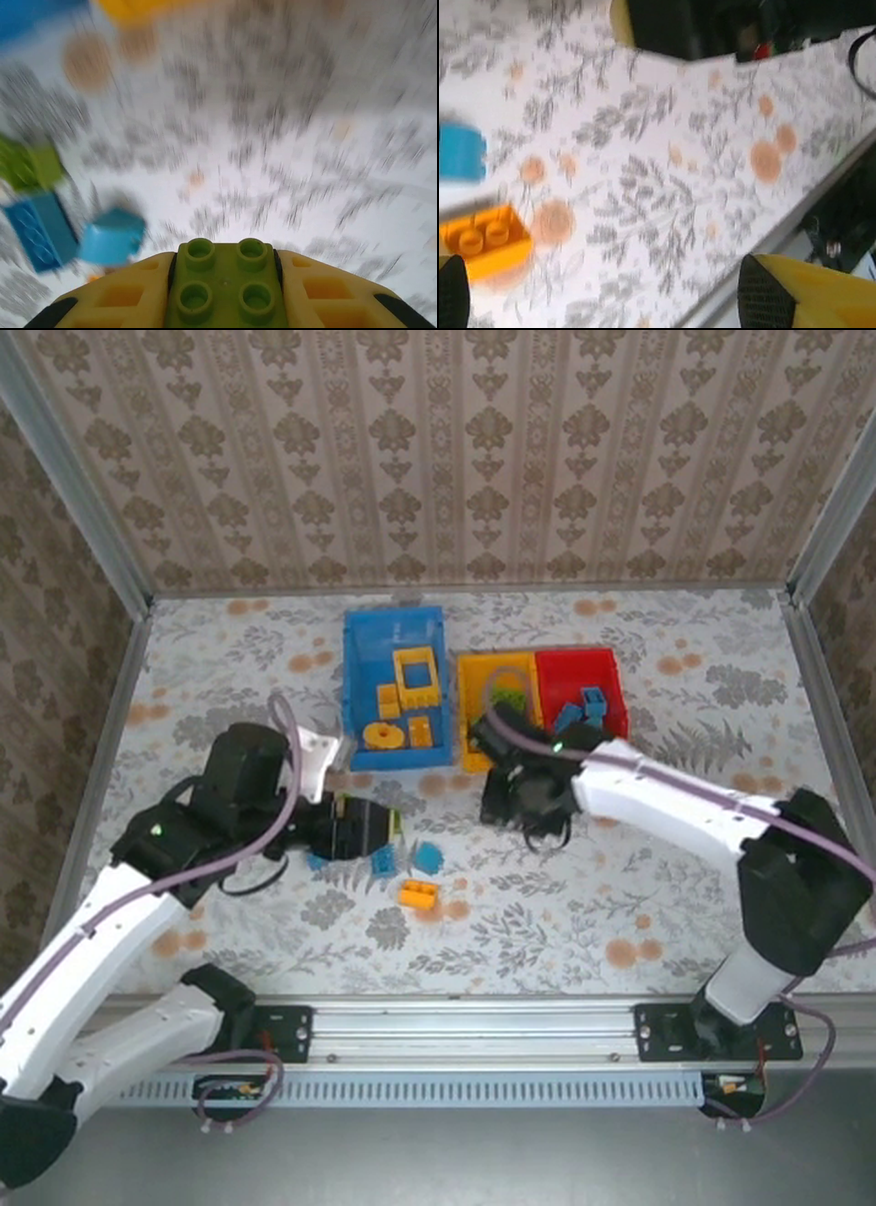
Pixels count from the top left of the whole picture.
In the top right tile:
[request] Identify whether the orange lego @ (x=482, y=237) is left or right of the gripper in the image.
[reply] left
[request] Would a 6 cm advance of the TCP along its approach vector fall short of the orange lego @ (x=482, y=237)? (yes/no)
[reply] Yes
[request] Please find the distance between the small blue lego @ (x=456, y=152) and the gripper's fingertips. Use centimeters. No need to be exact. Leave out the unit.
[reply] 20
